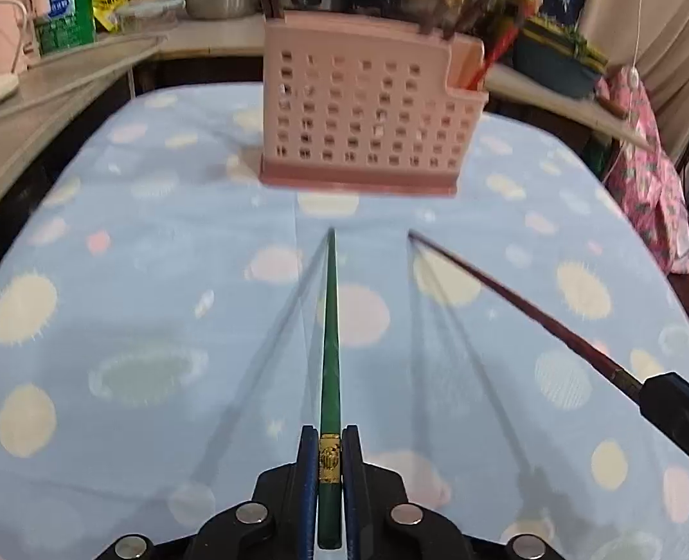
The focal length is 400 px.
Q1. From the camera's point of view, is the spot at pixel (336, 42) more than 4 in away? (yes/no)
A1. Yes

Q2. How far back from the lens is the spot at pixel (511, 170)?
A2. About 16.9 in

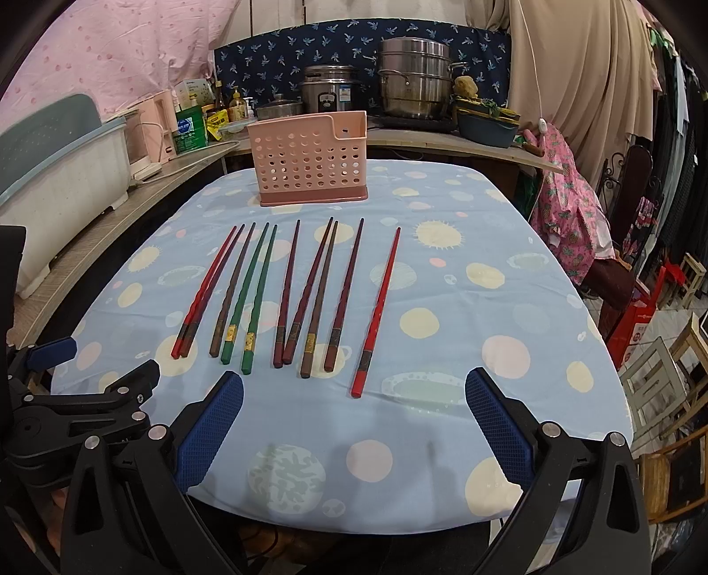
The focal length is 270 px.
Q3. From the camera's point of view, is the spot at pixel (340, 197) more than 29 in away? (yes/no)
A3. No

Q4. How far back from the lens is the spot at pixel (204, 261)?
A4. About 12.9 in

